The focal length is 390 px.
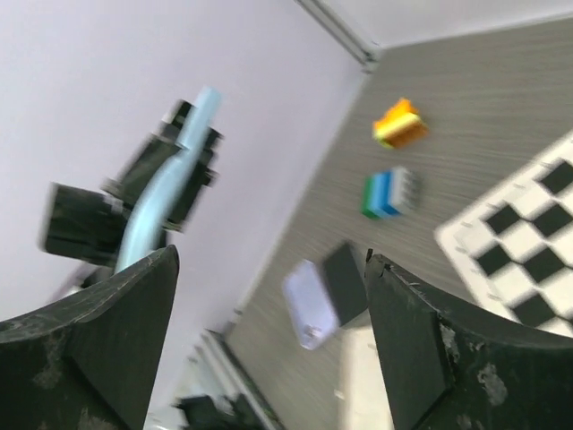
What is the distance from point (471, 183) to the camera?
1.744 feet

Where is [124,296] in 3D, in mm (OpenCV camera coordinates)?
(-41, 21, 98)

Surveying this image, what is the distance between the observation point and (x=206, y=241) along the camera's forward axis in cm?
82.2

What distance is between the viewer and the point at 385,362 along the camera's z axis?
0.398 feet

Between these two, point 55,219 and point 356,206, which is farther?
point 356,206

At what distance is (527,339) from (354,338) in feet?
1.719

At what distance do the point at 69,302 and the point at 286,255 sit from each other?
0.691 meters

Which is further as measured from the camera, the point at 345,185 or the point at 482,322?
the point at 345,185

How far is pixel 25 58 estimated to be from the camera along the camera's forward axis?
1.966ft

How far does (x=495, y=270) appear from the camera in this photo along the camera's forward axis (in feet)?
1.494

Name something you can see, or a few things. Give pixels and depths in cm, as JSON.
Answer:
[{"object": "case", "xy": [312, 305], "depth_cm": 65.4}]

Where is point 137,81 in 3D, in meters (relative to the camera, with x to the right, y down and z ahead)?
(-0.267, -0.240, 0.684)

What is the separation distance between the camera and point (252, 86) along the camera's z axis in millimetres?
789

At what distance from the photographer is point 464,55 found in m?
0.645

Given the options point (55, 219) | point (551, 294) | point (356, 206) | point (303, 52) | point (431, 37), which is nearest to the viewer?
point (55, 219)

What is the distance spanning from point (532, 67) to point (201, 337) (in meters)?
0.793

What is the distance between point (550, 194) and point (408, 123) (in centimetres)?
24.1

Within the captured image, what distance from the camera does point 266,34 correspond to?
77.6 cm
